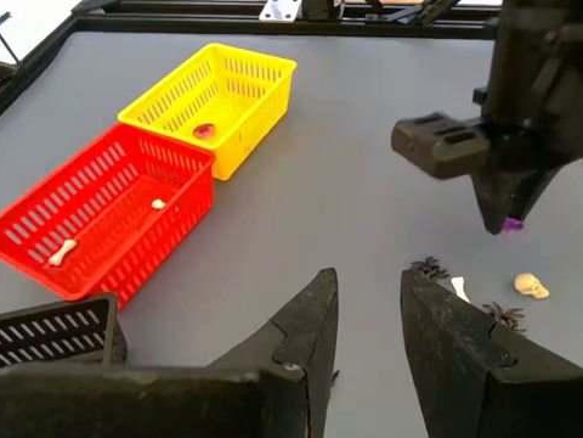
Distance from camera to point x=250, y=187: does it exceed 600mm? No
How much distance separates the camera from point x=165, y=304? It's about 314mm away.
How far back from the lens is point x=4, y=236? Looks like 314mm.
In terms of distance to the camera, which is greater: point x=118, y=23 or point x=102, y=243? Point x=118, y=23.
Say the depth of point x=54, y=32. Estimated at 586mm.
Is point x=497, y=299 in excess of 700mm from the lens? No
